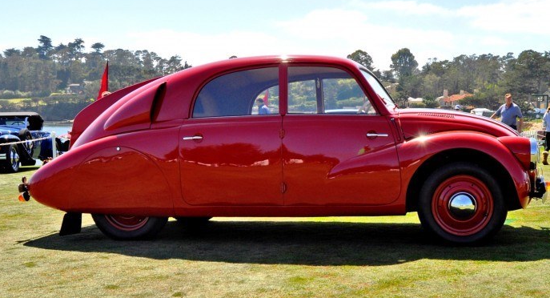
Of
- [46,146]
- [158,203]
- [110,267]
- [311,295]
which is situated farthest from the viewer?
[46,146]

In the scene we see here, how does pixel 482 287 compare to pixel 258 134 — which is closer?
pixel 482 287

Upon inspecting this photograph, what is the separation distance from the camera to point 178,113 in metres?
6.53

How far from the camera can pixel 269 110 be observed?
6409 mm

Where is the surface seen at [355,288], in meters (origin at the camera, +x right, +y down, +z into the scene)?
(0.54, 0.94, 4.54)

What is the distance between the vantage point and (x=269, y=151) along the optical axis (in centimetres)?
617

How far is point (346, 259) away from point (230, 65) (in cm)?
226

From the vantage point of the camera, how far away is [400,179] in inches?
237

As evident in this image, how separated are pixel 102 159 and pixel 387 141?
2718 millimetres

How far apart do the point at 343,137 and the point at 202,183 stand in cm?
139

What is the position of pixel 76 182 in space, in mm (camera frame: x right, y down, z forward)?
(-1937, 324, 6622)

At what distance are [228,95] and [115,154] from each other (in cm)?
122

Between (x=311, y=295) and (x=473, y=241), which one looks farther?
(x=473, y=241)

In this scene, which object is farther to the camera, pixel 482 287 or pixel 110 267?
pixel 110 267

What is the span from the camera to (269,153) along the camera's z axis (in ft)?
20.2

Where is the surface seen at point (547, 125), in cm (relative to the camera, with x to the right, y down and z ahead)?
(749, -65, 1839)

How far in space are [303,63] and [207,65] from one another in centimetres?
96

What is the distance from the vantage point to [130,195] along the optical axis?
6501 millimetres

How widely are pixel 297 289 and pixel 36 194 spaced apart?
342cm

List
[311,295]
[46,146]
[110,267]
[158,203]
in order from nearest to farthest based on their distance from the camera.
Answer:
[311,295], [110,267], [158,203], [46,146]

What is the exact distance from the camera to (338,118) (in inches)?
245

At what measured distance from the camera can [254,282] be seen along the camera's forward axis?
190 inches

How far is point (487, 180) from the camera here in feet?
19.3
